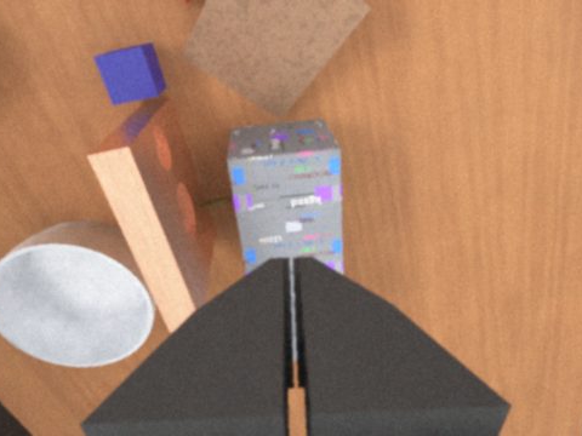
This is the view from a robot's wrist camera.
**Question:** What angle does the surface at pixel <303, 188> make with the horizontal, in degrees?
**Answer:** 0

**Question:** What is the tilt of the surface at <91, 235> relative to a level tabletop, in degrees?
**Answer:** 83

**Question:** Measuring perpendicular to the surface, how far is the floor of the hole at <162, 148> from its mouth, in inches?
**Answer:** 0.3

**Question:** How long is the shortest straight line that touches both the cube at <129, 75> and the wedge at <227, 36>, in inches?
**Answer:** 0.7

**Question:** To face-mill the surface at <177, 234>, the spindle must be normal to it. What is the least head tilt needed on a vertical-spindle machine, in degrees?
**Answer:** 89

